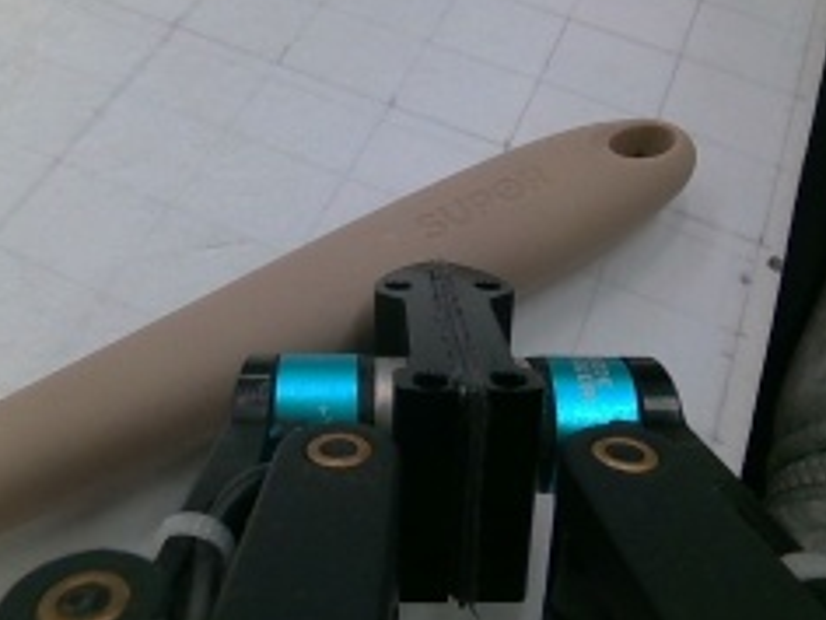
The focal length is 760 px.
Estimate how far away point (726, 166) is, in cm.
13.9
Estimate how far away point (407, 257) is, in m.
0.102
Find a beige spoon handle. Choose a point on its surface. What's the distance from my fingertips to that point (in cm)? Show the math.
Where the fingertips would meet: pixel (430, 336), depth: about 11.2 cm
Beige spoon handle: pixel (526, 215), depth: about 10.5 cm
Ahead = object depth - fingertip depth = 10.5 - 11.2 = -0.7 cm
Right of the fingertips: about 1.3 cm
Down from the fingertips: about -1.7 cm
Straight-line distance = sqrt(ahead^2 + right^2 + down^2) = sqrt((-0.7)^2 + 1.3^2 + (-1.7)^2) = 2.3 cm
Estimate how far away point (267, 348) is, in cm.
9.4
